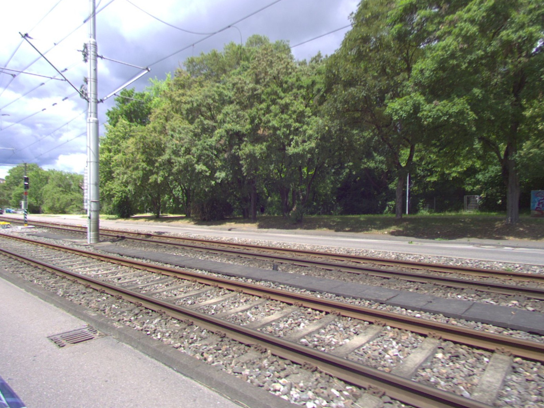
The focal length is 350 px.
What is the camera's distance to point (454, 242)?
43.1 feet

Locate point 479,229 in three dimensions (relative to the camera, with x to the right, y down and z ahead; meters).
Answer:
(8.64, 1.01, 14.79)

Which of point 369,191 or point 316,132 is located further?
point 369,191

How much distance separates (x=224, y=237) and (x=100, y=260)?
7.11m

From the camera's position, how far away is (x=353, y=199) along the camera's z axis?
38359 mm

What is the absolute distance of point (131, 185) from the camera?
3479cm

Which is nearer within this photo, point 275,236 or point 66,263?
point 66,263

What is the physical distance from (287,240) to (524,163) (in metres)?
9.61

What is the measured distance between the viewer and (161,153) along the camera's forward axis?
27.9 metres

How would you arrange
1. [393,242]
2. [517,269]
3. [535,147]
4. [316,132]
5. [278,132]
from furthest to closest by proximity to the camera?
[535,147] > [278,132] > [316,132] > [393,242] > [517,269]

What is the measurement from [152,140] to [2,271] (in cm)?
2015

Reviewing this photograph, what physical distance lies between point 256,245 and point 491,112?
375 inches

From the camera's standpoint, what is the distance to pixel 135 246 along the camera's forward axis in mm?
13054

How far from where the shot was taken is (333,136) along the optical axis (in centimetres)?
1566

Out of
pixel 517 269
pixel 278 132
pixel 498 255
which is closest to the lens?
pixel 517 269

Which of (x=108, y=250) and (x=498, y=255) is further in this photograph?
(x=108, y=250)

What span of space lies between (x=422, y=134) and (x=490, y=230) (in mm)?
4721

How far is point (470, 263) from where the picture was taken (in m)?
7.80

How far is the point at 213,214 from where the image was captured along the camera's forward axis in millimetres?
26798

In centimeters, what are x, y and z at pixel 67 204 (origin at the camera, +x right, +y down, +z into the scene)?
(-4381, 8, 7570)

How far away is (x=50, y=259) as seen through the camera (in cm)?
1070

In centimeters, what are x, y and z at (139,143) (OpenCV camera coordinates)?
(-1056, -468, 2814)

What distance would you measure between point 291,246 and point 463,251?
5.10 meters
